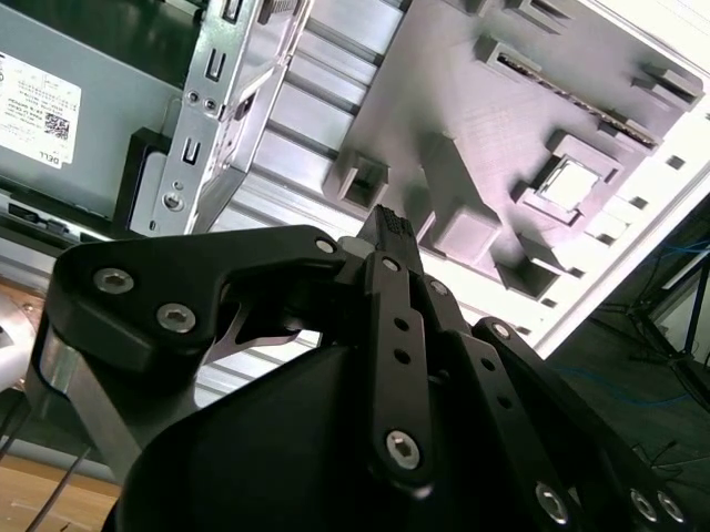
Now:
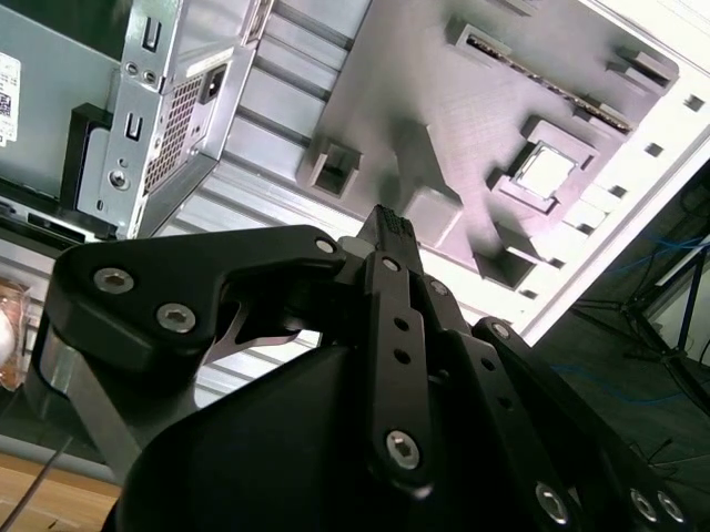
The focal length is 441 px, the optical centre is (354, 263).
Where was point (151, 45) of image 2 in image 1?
[214, 75]
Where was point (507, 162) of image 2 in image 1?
[531, 175]
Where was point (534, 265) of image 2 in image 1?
[557, 276]
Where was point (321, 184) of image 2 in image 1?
[350, 197]
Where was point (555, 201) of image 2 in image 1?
[578, 213]
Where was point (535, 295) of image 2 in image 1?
[554, 304]
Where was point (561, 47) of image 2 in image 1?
[588, 63]
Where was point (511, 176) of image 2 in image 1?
[536, 189]
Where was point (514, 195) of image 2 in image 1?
[538, 207]
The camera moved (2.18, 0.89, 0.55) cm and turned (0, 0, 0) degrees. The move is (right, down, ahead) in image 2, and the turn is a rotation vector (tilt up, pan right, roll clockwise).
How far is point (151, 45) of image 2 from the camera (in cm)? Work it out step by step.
Match in image 1: (214, 75)
Lens distortion: small
With the camera's turn undone = (214, 75) rotated by (0, 0, 0) degrees = (214, 75)
Shift in x = 214 - 151 = 63 px
Pixels from centre = 214 - 354 = -140 px
Depth = (focal length * move right - pixels from centre * move ahead) / shift = (441 * 2.18 - (-140) * 0.55) / 63 = (961.38 - (-77)) / 63 = 1038.38 / 63 = 16.5 cm
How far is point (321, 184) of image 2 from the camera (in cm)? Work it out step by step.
Match in image 1: (350, 197)
Lens distortion: small
With the camera's turn undone = (350, 197) rotated by (0, 0, 0) degrees = (350, 197)
Shift in x = 350 - 321 = 29 px
Pixels from centre = 350 - 354 = -4 px
Depth = (focal length * move right - pixels from centre * move ahead) / shift = (441 * 2.18 - (-4) * 0.55) / 29 = (961.38 - (-2.2)) / 29 = 963.58 / 29 = 33.2 cm
